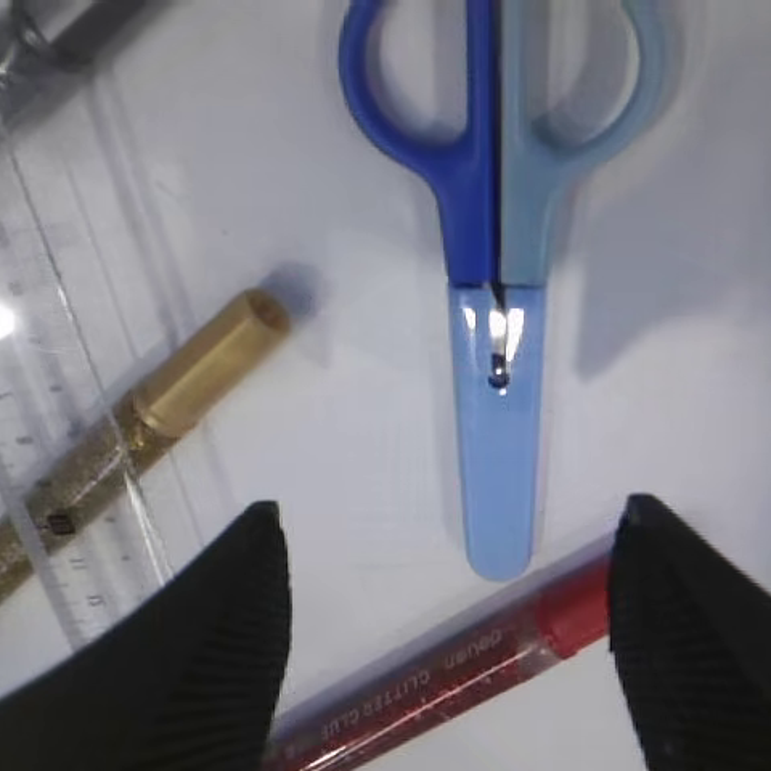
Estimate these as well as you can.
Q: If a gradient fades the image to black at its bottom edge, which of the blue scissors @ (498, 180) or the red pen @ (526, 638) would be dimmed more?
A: The red pen
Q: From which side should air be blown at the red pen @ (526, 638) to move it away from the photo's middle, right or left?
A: Left
